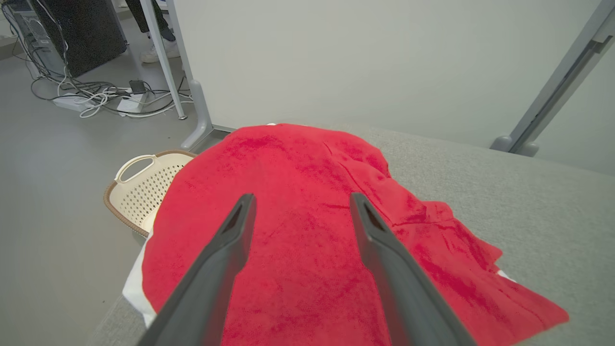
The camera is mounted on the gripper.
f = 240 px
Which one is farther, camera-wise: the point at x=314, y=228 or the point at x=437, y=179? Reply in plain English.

Of the two, the point at x=314, y=228 and the point at x=437, y=179, the farther is the point at x=437, y=179.

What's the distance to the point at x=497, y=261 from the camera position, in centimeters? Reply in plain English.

The camera is separated from the point at x=497, y=261 by 20.9 cm.

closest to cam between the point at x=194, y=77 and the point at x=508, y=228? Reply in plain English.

Looking at the point at x=194, y=77 and the point at x=508, y=228, the camera sits closer to the point at x=508, y=228.

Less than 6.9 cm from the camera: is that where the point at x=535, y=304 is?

no

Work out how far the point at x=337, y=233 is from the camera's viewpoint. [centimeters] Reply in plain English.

Looking through the camera, the point at x=337, y=233 is about 15.7 cm away.

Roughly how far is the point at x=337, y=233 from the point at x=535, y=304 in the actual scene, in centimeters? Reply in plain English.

The distance separating the point at x=337, y=233 and the point at x=535, y=304 is roughly 14.3 cm.

